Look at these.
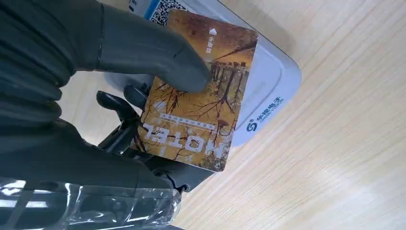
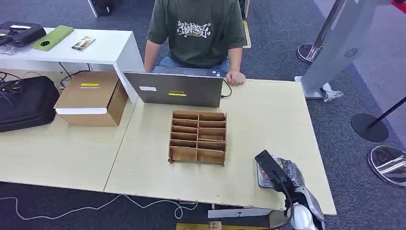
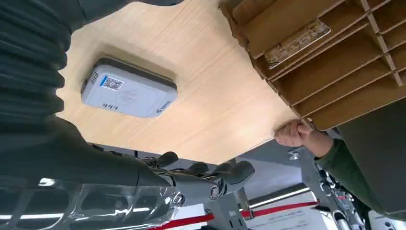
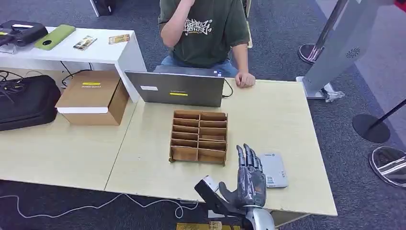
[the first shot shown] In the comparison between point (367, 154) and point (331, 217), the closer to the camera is point (367, 154).
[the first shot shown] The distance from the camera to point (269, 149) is 19.1 cm.
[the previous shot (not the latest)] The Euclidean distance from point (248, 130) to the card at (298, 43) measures 40.3 cm.
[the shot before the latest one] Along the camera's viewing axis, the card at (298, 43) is 18.3 cm out.
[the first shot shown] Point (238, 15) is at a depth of 13.6 cm.
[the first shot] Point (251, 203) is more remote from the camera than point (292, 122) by 5.7 cm.
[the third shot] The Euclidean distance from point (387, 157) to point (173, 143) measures 42.1 cm.
